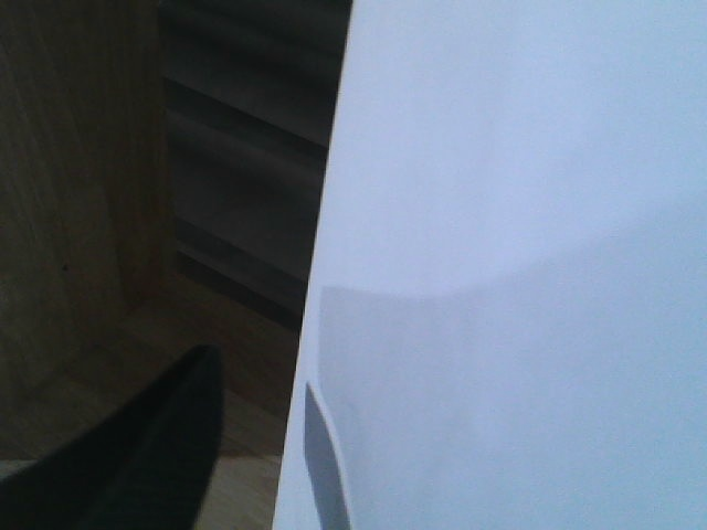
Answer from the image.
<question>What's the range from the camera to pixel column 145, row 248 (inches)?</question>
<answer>24.3 inches</answer>
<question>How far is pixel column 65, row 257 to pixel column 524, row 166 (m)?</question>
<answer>0.521 metres</answer>
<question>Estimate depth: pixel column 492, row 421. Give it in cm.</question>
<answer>8.2 centimetres</answer>
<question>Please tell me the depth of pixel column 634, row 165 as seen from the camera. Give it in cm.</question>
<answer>6.5 centimetres</answer>
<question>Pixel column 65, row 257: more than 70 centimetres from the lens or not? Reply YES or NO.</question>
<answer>NO</answer>
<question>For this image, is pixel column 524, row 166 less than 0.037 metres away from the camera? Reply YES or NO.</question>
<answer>NO</answer>
